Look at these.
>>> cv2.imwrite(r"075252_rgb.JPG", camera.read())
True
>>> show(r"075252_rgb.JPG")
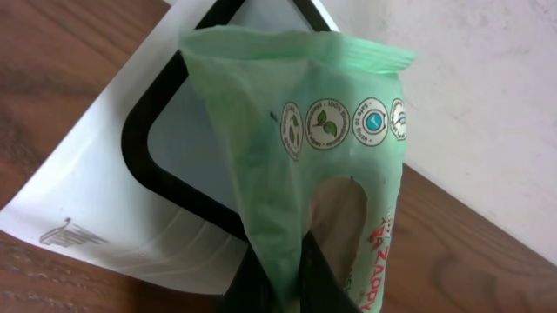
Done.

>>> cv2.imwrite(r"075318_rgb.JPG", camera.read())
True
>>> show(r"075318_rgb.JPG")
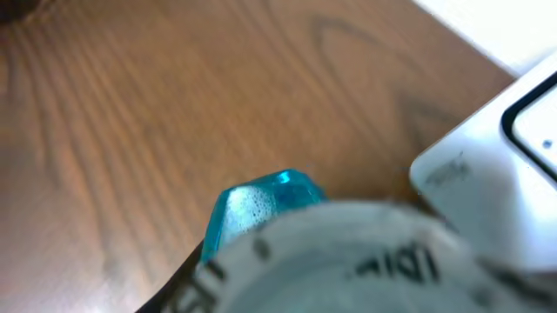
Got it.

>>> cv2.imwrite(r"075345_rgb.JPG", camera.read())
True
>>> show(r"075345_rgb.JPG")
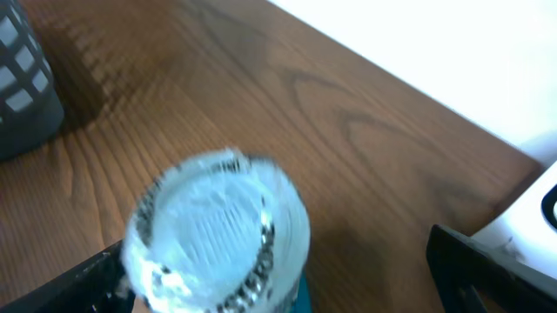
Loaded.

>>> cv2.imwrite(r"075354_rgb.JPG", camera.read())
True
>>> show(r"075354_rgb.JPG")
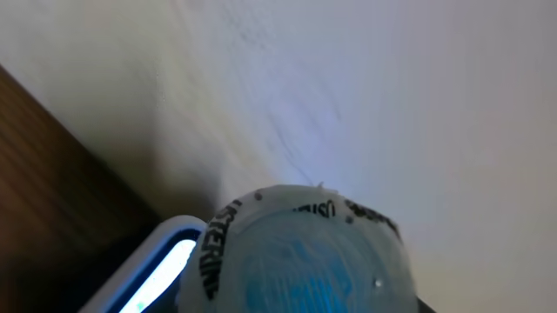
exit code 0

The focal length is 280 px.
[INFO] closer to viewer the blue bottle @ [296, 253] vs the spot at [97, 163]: The blue bottle @ [296, 253].
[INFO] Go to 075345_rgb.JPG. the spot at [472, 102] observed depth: 29.1 cm.
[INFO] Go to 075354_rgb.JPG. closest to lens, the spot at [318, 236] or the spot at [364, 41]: The spot at [318, 236].
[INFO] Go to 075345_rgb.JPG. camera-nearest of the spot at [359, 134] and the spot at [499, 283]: The spot at [499, 283].
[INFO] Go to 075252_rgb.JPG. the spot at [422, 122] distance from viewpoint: 22.6 cm.
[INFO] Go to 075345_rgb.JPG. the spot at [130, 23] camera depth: 39.4 cm.
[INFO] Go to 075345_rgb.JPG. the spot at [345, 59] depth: 35.9 cm.
